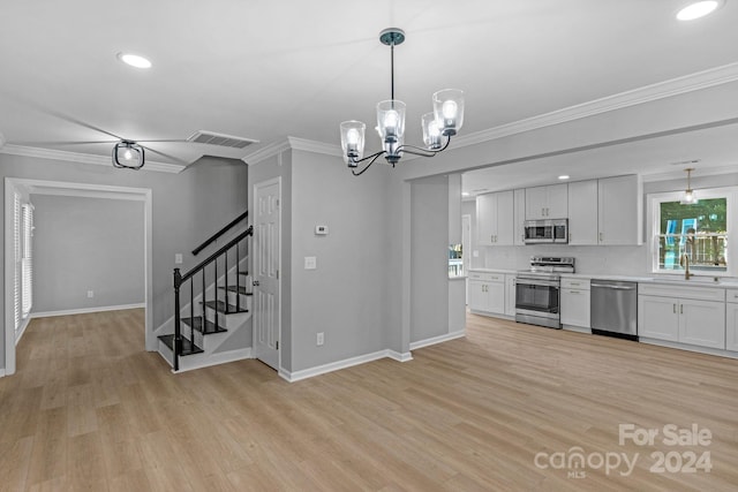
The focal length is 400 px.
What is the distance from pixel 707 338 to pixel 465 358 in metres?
3.10

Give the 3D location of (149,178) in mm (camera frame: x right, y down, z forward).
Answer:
(-2876, -891, 5258)

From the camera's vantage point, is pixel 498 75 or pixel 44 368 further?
pixel 44 368

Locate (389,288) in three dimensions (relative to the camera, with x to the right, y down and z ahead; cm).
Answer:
(25, 52, 492)

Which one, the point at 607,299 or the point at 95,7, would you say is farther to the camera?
the point at 607,299

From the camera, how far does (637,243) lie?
595cm

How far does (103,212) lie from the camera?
26.4ft

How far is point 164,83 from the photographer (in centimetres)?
266

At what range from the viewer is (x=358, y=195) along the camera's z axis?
4.65 meters

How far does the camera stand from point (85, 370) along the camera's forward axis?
447 centimetres

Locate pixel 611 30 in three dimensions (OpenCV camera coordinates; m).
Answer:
(1.22, -1.09, 2.03)

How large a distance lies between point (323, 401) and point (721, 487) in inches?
108

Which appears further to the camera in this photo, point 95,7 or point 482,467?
point 482,467

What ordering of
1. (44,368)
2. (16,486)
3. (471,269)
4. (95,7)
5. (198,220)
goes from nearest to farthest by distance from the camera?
1. (95,7)
2. (16,486)
3. (44,368)
4. (198,220)
5. (471,269)

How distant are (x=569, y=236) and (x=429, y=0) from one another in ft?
18.9

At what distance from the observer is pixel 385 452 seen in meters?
2.73

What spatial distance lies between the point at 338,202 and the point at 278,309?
134 centimetres

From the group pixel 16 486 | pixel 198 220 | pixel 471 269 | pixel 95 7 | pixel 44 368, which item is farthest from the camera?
pixel 471 269

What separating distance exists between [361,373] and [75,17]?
3.68 meters

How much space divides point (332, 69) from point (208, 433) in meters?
2.71

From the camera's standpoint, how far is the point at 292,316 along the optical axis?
4137mm

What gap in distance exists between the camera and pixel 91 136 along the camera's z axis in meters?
3.90

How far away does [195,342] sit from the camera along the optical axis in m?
4.78
